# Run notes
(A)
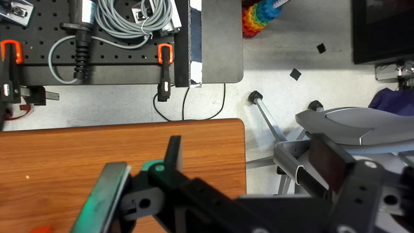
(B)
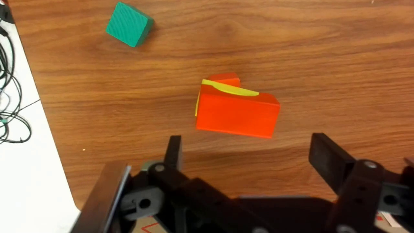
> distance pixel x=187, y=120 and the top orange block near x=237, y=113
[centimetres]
11.2 centimeters.
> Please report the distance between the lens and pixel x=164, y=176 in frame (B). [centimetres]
10.8 centimeters.
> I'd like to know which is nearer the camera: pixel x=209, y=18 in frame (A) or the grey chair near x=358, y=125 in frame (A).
Pixel x=209, y=18 in frame (A).
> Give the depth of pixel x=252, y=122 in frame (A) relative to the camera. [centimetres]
128.2 centimeters.
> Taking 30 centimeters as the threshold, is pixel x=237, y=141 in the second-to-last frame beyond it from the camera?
Yes.
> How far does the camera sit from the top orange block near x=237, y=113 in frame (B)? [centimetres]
17.2 centimeters.
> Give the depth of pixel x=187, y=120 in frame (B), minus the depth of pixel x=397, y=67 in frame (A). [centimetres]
-110.1 centimeters.
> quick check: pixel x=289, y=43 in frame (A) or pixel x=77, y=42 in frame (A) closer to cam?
Pixel x=77, y=42 in frame (A).
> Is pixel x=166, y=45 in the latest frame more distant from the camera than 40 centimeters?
No.
